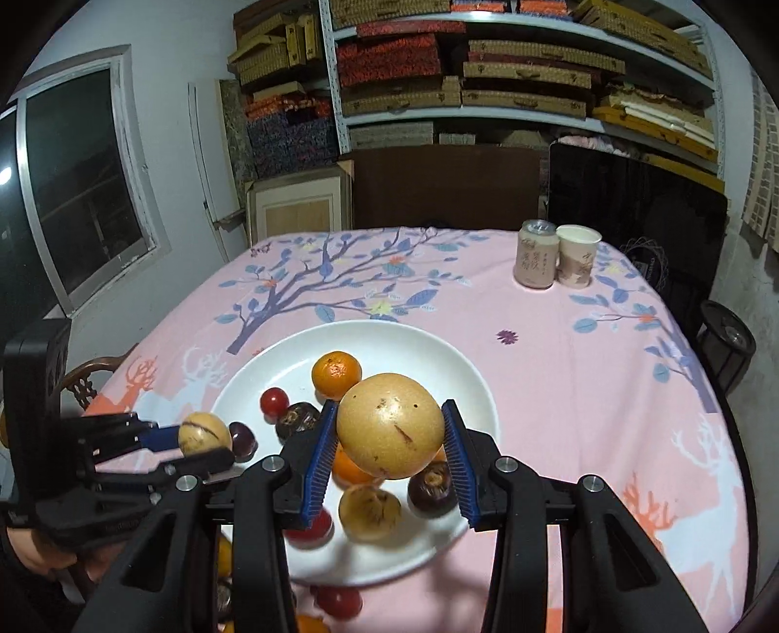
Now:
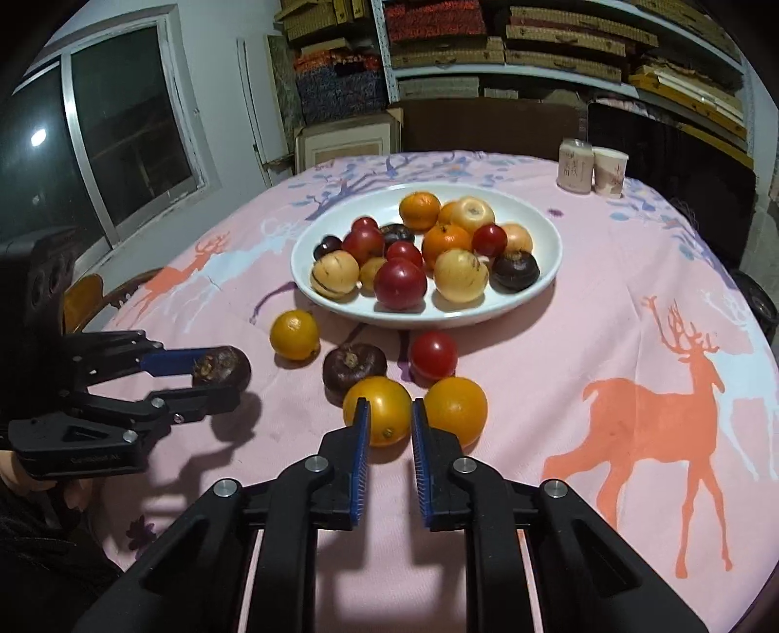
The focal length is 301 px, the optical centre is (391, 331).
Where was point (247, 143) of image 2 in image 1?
[196, 200]
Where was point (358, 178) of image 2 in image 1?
[289, 279]
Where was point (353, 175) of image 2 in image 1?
[285, 271]
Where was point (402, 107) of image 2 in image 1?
[353, 159]
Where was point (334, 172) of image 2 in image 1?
[268, 262]
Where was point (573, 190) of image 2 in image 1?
[532, 285]
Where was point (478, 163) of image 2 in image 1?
[424, 248]
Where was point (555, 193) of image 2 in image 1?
[510, 294]
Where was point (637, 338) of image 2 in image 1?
hidden
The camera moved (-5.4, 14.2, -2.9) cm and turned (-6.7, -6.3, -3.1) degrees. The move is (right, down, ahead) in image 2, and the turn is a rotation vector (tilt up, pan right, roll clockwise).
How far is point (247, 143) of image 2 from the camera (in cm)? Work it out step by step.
Match in image 1: (196, 200)
Lens distortion: too large to triangulate
Depth ≈ 121.2 cm
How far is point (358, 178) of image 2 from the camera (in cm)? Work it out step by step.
Match in image 1: (289, 279)
Lens distortion: too large to triangulate
Depth ≈ 53.6 cm
